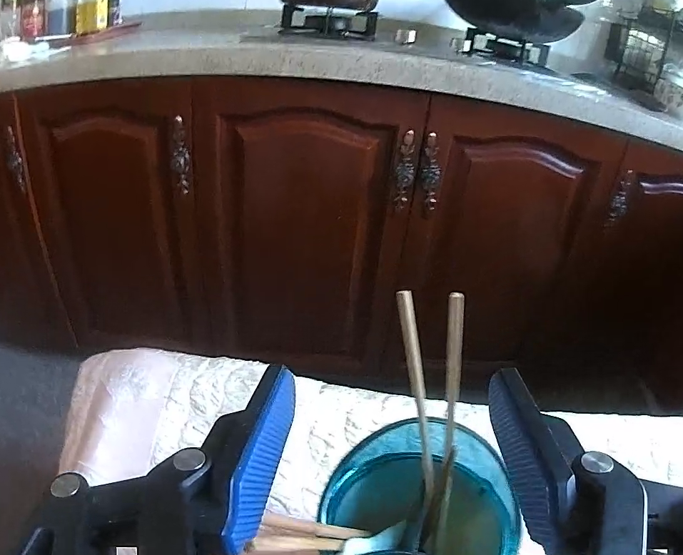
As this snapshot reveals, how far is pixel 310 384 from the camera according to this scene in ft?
1.236

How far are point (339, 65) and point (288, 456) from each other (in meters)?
0.540

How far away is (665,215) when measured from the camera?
74.7cm

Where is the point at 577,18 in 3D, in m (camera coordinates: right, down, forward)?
(0.464, -0.534, 0.688)

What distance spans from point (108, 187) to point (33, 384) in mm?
634

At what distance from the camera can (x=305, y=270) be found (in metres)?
0.854

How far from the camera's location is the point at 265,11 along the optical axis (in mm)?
1019

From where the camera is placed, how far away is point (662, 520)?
0.180 feet

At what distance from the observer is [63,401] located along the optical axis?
3.060 ft

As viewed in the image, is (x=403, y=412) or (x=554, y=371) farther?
(x=554, y=371)

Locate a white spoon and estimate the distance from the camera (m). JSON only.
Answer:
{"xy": [370, 545], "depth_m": 0.234}

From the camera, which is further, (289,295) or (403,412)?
(289,295)

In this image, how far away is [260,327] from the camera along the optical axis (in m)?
0.941

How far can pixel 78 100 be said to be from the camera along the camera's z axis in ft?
2.121

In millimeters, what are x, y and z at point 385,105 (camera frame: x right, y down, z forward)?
(66, -275, 662)

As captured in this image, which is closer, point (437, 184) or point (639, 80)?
point (437, 184)

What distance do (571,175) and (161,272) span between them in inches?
32.50

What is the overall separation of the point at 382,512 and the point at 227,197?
632mm
